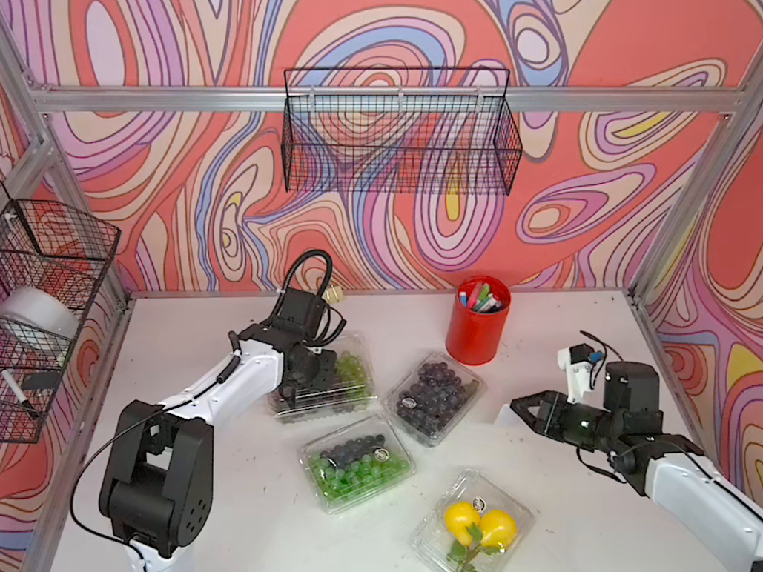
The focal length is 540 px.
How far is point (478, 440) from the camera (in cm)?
99.3
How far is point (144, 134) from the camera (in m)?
0.973
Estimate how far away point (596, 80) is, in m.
0.915
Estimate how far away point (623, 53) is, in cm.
87.7
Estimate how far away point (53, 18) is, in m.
0.827
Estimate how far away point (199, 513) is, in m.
0.540
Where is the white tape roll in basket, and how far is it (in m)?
(41, 310), 0.754 m
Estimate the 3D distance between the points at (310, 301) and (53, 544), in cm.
59.2
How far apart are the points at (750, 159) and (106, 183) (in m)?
1.154
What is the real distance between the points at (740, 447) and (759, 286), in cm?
28.0
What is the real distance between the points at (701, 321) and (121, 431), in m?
1.055
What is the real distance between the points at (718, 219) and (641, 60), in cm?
33.8
